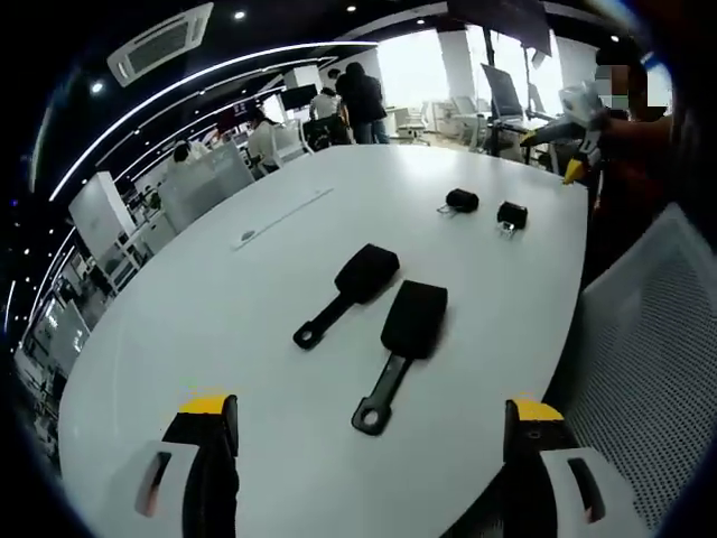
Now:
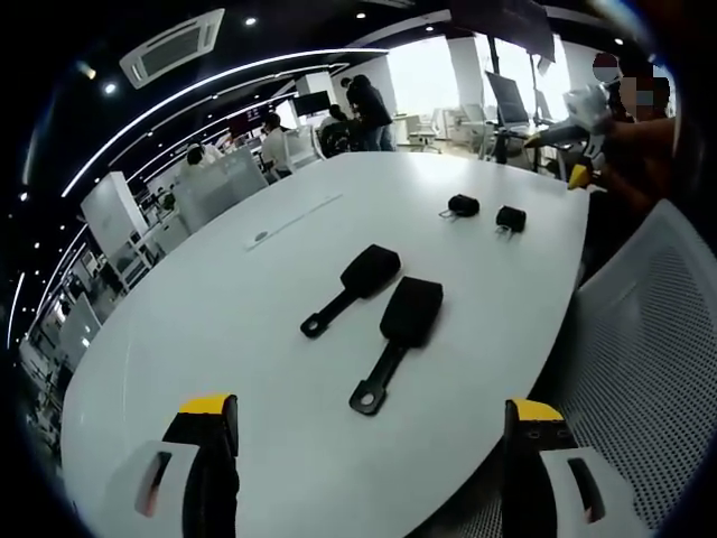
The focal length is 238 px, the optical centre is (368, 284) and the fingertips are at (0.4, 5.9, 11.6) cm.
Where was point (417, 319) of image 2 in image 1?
[421, 328]
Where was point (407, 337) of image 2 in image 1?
[410, 349]
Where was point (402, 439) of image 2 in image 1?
[408, 458]
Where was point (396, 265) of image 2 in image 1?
[394, 266]
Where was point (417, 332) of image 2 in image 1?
[421, 342]
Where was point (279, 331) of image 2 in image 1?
[271, 338]
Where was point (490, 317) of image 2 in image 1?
[496, 324]
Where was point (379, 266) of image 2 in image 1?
[376, 268]
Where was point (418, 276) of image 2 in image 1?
[420, 279]
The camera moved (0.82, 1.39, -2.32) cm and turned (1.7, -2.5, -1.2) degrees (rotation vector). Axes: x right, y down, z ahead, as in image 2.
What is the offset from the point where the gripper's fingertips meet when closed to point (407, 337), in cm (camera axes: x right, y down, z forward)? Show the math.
Match in image 1: (410, 349)
Lens distortion: small
Without the rotation = (410, 349) rotated by (-1.7, 2.5, 1.2) degrees = (420, 358)
Parallax in y = 358 - 337 = 21 px
Pixels from centre = 358 - 284 = 74 px
Depth = (focal length * move down - pixels from centre * move ahead) / parallax = (238 * 1.39 - 74 * (-2.32)) / 21 = (330.82 - (-171.68)) / 21 = 502.5 / 21 = 23.9 cm
Right of the camera: about 4.0 cm
Down from the camera: about 5.5 cm
From the fingertips = (right, down, depth) - fingertips = (4.0, 5.5, 23.9) - (0.4, 5.9, 11.6) = (3.6, -0.4, 12.3) cm
Would closing now pinch that exact spot? no
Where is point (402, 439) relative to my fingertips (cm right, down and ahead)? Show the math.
Match in image 1: (408, 458)
Lens distortion: too large to triangulate
Depth by eye: about 17.2 cm
Right of the camera: about 2.9 cm
Down from the camera: about 13.4 cm
From the fingertips = (right, down, depth) - fingertips = (2.9, 13.4, 17.2) - (0.4, 5.9, 11.6) = (2.5, 7.5, 5.6) cm
Would closing now pinch that exact spot? no
